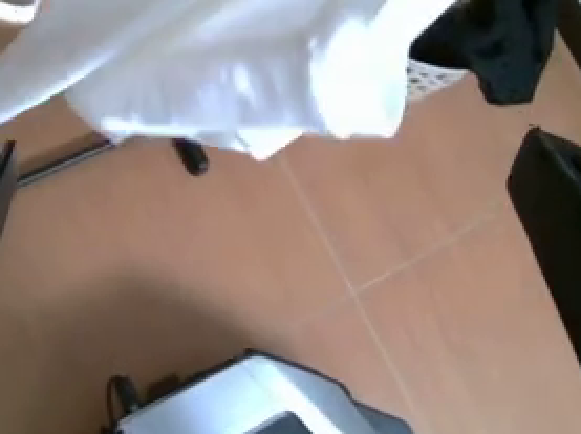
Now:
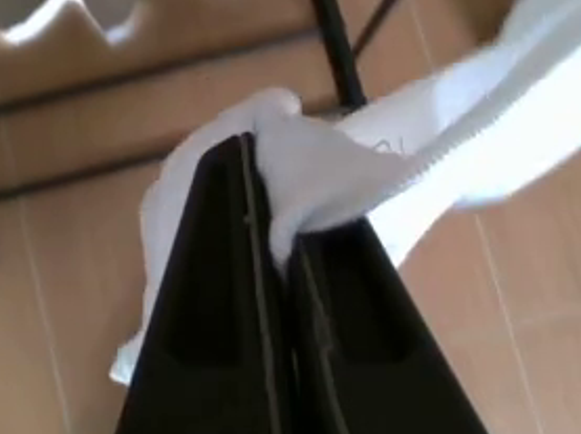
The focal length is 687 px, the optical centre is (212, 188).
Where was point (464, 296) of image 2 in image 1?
[308, 273]
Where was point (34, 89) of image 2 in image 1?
out of view
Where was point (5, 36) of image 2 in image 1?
out of view
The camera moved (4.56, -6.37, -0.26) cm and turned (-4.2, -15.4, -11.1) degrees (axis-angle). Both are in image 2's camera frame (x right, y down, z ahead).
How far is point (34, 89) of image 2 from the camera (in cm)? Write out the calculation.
Match in image 1: out of view, so can't triangulate
Depth by eye ≈ 131.3 cm
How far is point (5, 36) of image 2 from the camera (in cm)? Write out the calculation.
Match in image 1: out of view, so can't triangulate
Depth by eye ≈ 132.6 cm
